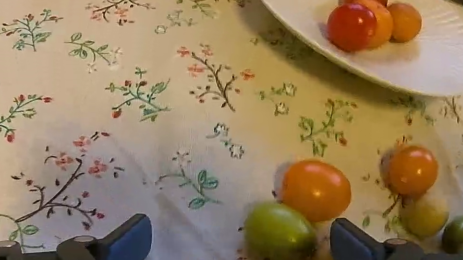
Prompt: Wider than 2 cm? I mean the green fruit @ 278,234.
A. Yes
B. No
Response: A

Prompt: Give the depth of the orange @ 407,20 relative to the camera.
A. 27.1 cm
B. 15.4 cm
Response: A

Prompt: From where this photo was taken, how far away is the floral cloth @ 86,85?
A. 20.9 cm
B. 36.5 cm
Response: A

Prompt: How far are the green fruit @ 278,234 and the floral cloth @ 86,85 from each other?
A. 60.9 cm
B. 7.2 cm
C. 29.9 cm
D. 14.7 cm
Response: D

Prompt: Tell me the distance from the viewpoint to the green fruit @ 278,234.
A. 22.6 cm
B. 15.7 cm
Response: B

